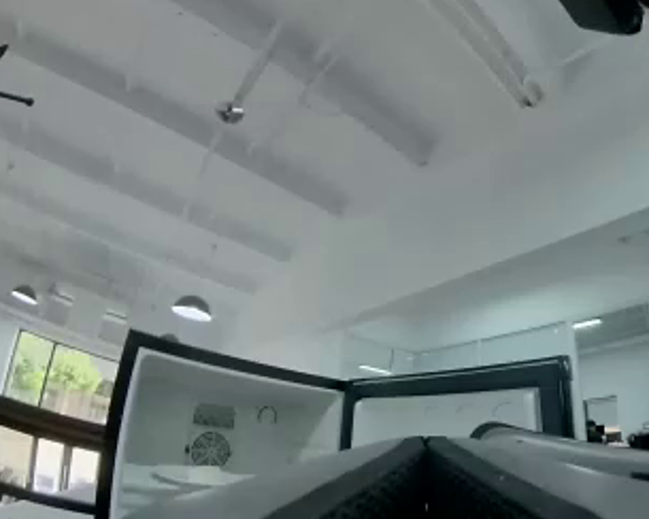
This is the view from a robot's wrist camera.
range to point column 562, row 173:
206 cm
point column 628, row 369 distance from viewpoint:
238 cm
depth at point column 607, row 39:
173 cm
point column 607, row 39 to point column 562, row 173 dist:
131 cm
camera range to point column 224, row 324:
705 cm
